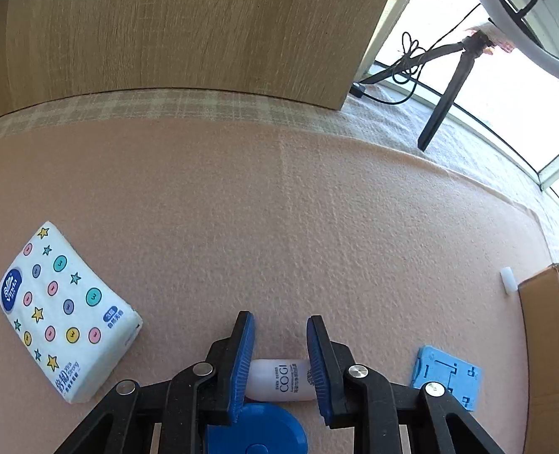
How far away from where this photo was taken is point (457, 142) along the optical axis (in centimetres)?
31.9

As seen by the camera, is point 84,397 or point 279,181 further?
point 279,181

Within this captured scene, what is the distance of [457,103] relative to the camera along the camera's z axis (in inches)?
15.31

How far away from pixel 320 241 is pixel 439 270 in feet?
0.326

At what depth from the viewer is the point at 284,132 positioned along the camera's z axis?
7.31 inches

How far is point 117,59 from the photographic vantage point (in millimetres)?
147

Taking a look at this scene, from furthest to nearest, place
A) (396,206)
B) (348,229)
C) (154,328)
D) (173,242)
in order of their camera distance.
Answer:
(396,206)
(348,229)
(173,242)
(154,328)

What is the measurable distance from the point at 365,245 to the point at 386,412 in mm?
111

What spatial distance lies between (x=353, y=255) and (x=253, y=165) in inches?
3.26

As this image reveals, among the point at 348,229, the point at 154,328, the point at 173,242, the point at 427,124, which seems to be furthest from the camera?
the point at 427,124

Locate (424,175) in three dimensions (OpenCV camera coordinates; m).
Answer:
(0.140, -0.053, 0.219)

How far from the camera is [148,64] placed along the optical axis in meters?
0.161

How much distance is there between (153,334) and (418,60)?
14.57 inches

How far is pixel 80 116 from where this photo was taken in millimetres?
147

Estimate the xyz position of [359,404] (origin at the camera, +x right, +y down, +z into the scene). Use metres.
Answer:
(0.023, 0.051, 0.059)

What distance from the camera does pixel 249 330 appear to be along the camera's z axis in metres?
0.097

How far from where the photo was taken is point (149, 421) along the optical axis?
0.172 ft

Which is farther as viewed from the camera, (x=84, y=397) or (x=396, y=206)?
(x=396, y=206)

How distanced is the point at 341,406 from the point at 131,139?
0.183 metres

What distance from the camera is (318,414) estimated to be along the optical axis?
9.5cm

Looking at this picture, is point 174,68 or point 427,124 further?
point 427,124

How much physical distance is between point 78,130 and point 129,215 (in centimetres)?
9.9

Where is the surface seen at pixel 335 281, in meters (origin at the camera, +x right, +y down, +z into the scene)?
(0.030, 0.029, 0.133)
